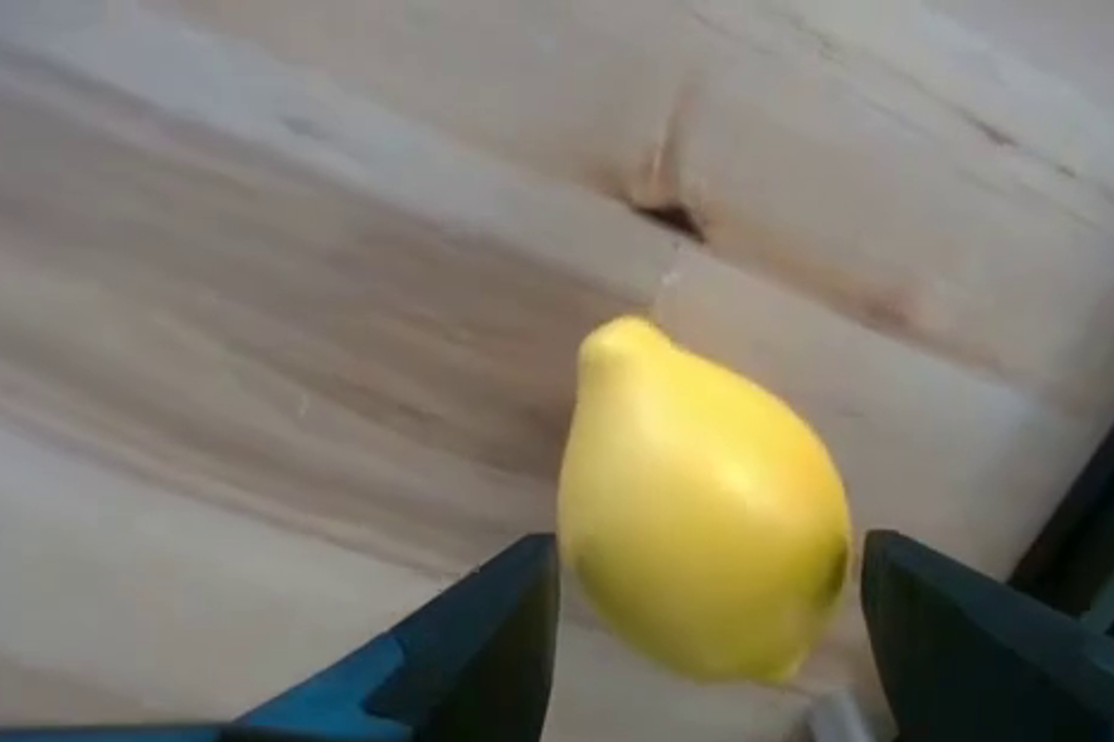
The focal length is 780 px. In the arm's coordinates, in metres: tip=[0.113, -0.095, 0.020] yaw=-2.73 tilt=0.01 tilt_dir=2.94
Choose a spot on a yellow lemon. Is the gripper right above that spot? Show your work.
Yellow lemon: pixel (704, 504)
Where the gripper would land: (713, 564)
Gap right in the picture ≈ -0.001 m
Gap up in the picture ≈ 0.009 m
Picture right, in the arm's axes = (cos(yaw), sin(yaw)) = (cos(-2.73), sin(-2.73)) = (-0.916, -0.400)
Picture up, in the arm's axes = (-sin(yaw), cos(yaw)) = (0.400, -0.916)
Move = gap right × picture right + gap up × picture up = -0.001 × (-0.916, -0.400) + 0.009 × (0.400, -0.916) = (0.005, -0.008) m
Goal = tip + move = (0.113, -0.095) + (0.005, -0.008) = (0.118, -0.103) m
Length of the move = √(0.005² + (-0.008)²) = 0.009 m
Lined up (within 0.02 m)? 0.009 < 0.02, so yes
